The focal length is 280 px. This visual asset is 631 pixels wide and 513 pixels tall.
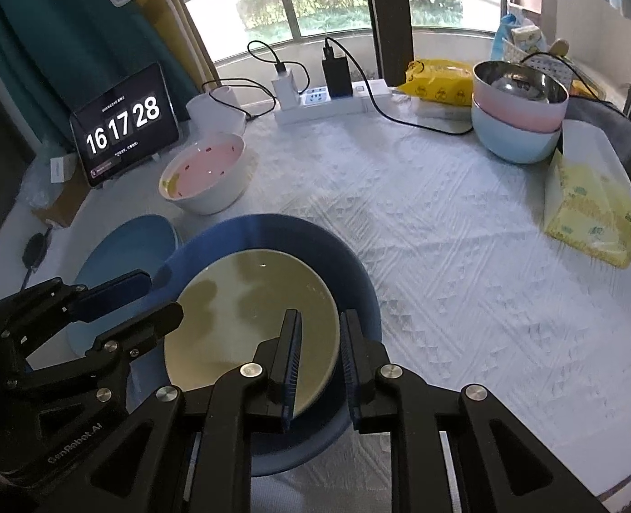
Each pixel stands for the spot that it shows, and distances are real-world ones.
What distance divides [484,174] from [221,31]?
2081mm

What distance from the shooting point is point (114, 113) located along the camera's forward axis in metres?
0.39

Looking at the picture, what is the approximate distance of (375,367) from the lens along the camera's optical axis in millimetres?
83

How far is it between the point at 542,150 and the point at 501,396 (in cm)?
25.0

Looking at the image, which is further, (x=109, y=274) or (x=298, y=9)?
(x=298, y=9)

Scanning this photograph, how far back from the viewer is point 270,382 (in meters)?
0.08

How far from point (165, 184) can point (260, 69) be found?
1.79 meters

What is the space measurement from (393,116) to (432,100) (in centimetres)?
6.6

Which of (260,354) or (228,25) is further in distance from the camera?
(228,25)

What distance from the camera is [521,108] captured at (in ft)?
0.61

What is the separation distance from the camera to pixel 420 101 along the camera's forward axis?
33.9 cm

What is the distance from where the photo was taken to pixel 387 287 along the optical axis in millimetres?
229

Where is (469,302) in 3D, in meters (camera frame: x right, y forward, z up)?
(0.126, 0.202, -0.039)

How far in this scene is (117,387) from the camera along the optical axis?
0.08 m

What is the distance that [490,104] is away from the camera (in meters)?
0.21

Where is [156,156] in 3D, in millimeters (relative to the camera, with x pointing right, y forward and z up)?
(-297, 436, 182)

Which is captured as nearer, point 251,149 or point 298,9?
point 251,149

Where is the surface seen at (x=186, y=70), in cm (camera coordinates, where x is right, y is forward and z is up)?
(-24.2, 39.1, 33.9)

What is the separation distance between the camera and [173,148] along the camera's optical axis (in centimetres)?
45.4

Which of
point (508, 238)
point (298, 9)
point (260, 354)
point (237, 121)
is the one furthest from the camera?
point (298, 9)

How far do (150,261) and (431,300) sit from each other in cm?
30.5

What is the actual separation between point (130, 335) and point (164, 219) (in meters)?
0.21

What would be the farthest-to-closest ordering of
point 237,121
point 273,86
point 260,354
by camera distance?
point 237,121, point 273,86, point 260,354
